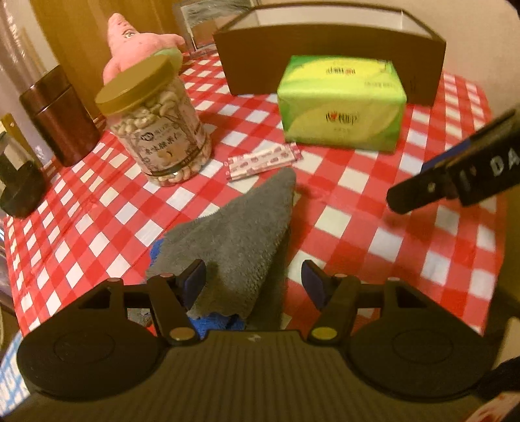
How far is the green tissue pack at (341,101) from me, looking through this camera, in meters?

It's about 0.209m away.

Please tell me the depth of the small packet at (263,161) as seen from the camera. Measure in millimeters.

270mm from the camera.

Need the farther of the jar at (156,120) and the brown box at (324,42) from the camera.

The brown box is more distant.

